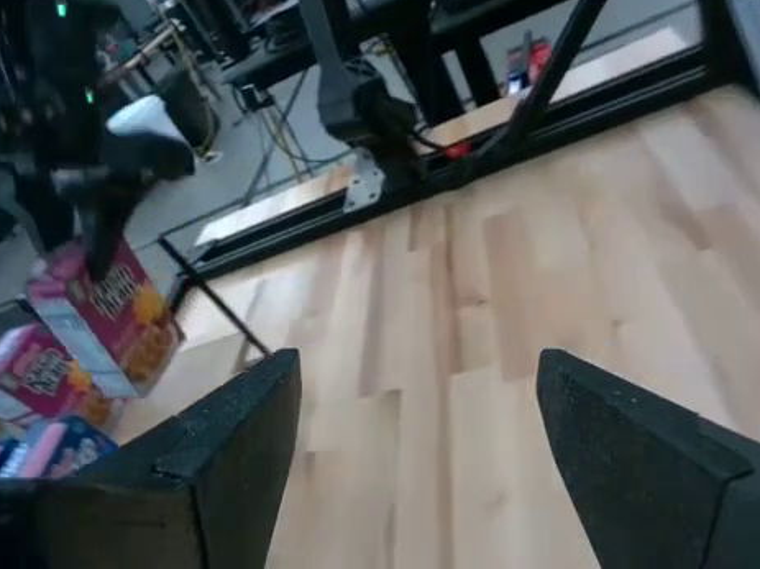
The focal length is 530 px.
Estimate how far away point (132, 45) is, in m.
4.597
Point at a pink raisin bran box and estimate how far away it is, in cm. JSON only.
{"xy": [107, 315], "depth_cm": 40.3}
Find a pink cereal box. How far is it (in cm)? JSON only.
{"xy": [27, 387], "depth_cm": 47.6}
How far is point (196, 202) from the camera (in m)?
3.733
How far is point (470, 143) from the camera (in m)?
0.652
